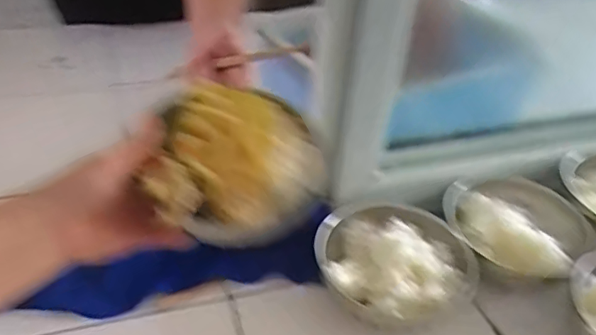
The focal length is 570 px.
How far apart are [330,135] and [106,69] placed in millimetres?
560

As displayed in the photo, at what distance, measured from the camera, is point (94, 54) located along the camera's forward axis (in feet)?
3.280

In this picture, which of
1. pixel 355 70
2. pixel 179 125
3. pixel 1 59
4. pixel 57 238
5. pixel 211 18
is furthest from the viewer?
pixel 1 59

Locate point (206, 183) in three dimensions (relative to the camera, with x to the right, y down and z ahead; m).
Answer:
(-0.068, 0.012, 0.425)

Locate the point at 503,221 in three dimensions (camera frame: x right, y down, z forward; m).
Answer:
(0.220, 0.058, 0.607)

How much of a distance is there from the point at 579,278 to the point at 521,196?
0.477 feet

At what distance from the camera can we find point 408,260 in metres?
0.561

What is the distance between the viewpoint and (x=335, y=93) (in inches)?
22.01

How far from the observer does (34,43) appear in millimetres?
978

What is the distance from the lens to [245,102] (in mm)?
470

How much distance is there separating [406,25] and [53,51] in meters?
0.732

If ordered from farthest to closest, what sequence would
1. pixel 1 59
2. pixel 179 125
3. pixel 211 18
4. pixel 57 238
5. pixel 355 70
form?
pixel 1 59 > pixel 211 18 > pixel 355 70 > pixel 179 125 > pixel 57 238

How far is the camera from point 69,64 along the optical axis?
974 mm

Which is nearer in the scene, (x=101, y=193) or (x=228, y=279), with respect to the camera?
(x=101, y=193)

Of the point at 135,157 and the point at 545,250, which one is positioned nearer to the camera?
the point at 135,157

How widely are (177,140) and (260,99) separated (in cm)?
9.0

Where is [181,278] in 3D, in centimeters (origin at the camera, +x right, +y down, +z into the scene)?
(-12.4, 11.8, 60.3)

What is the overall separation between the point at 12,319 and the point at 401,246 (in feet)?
1.258

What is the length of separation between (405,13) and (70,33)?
2.554 feet

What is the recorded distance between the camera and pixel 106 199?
413mm

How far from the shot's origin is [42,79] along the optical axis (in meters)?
0.947

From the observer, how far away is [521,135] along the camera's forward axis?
716mm

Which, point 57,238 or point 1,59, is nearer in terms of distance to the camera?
point 57,238
